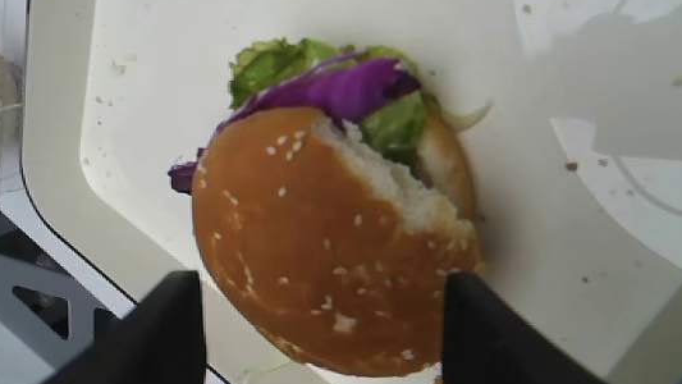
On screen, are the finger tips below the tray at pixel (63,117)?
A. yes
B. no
A

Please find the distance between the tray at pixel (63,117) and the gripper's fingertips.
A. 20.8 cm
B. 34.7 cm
A

